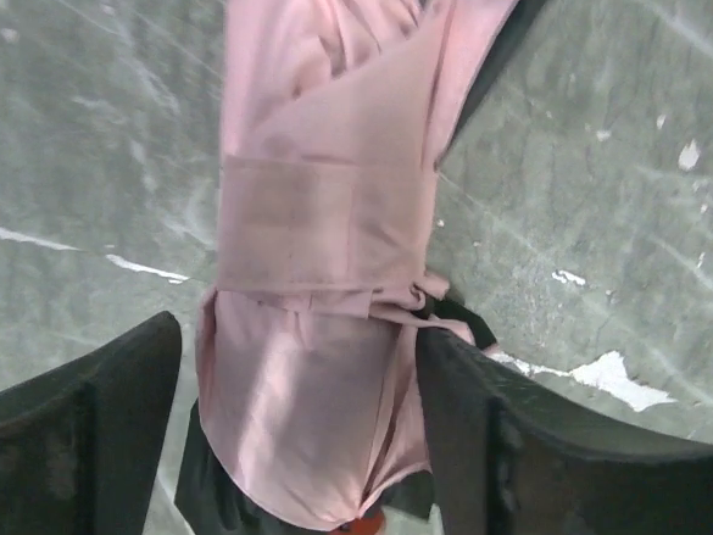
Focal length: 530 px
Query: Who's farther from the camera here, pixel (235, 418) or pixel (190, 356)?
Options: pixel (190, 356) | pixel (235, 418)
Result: pixel (190, 356)
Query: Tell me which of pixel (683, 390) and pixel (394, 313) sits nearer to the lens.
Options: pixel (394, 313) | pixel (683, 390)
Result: pixel (394, 313)
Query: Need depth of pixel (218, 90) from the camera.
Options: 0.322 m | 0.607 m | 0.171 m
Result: 0.171 m
